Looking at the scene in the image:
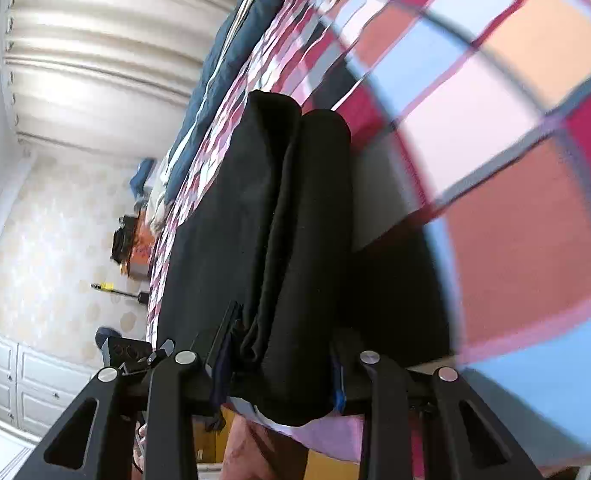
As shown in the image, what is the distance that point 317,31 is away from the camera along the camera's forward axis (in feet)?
0.915

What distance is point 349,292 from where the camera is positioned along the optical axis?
0.425 ft

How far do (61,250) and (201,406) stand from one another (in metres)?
2.674

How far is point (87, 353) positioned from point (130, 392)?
246.0 cm

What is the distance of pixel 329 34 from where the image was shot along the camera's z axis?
0.779ft

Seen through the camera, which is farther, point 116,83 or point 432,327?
point 116,83

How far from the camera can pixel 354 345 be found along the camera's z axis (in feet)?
0.283

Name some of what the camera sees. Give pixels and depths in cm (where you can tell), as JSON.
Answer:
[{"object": "dark blue blanket", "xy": [227, 72], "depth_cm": 75.2}, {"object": "checked cover", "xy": [514, 158]}]

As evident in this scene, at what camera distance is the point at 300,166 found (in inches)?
4.42

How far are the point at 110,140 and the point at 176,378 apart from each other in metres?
2.474

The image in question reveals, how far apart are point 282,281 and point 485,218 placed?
0.267ft

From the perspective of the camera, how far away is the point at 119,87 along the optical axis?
4.262 feet

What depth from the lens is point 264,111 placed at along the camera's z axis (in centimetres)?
12.1

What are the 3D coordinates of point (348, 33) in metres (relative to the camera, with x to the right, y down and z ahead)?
(0.056, -0.201, 0.195)

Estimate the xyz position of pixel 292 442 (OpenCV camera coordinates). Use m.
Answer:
(0.002, 0.389, 0.396)

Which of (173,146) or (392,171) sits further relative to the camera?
(173,146)

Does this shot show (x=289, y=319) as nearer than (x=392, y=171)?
Yes

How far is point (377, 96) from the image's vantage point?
5.61 inches
